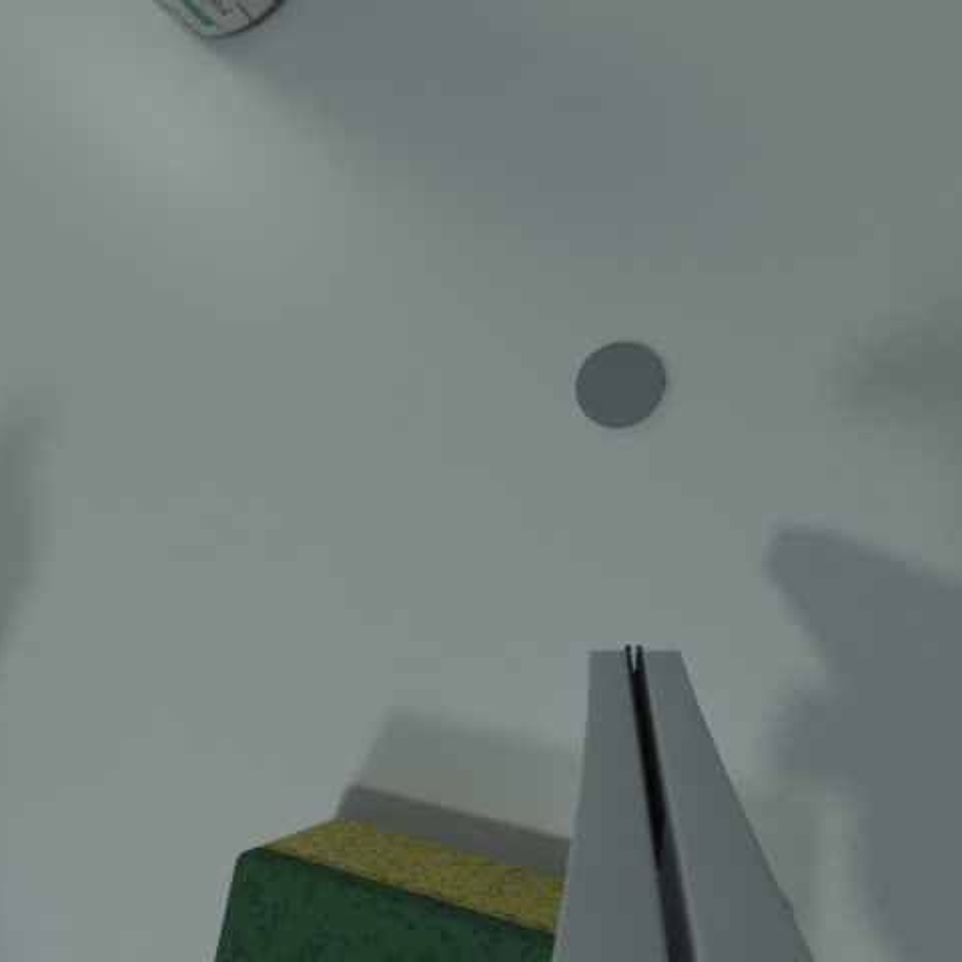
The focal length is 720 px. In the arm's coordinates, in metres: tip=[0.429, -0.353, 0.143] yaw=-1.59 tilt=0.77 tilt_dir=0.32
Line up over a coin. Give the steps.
Coin: pixel (620, 385)
Where the gripper would land if lowered vertically: (701, 660)
Offset right in the image ≈ -0.019 m
Offset up in the image ≈ 0.076 m
Image right, in the arm's axes = (cos(yaw), sin(yaw)) = (cos(-1.59), sin(-1.59)) = (-0.019, -1.000)
Image up, in the arm's axes = (-sin(yaw), cos(yaw)) = (1.000, -0.019)
Move = offset right · image right + offset up · image up = -0.019 · (-0.019, -1.000) + 0.076 · (1.000, -0.019) = (0.076, 0.018) m
Target = tip + move = (0.429, -0.353) + (0.076, 0.018) = (0.505, -0.335) m
Length of the move = √(0.076² + 0.018²) = 0.078 m
Lined up already (within 0.02 m)? 0.078 ≥ 0.02, so no
